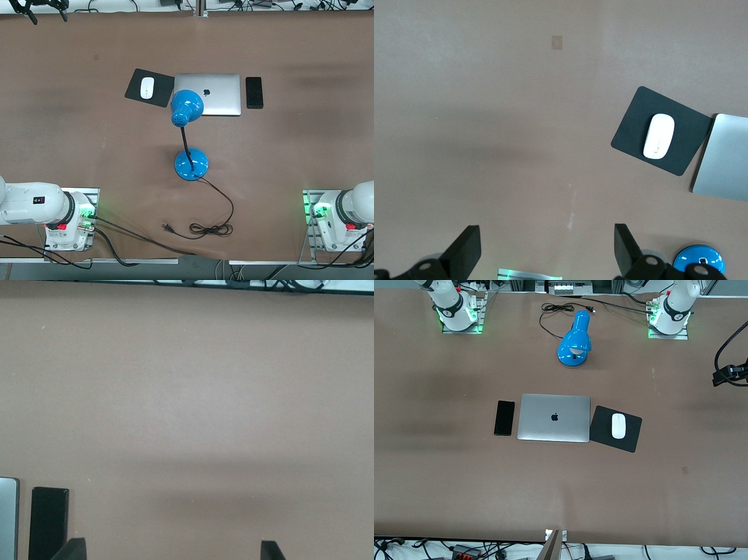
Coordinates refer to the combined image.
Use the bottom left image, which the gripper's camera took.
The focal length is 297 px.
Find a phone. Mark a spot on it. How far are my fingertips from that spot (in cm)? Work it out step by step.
Where the fingertips would meet: at (176, 547), depth ≈ 16.4 cm
Phone: at (48, 524), depth ≈ 59.9 cm
Ahead = object depth − fingertip depth = 59.9 − 16.4 = 43.5 cm
Right of the fingertips ≈ -29.0 cm
Down from the fingertips ≈ 11.3 cm
Distance = √(ahead² + right² + down²) = √(43.5² + (-29.0)² + 11.3²) = 53.5 cm
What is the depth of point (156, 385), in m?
0.586
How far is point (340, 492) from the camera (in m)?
0.585
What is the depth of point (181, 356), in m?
0.582
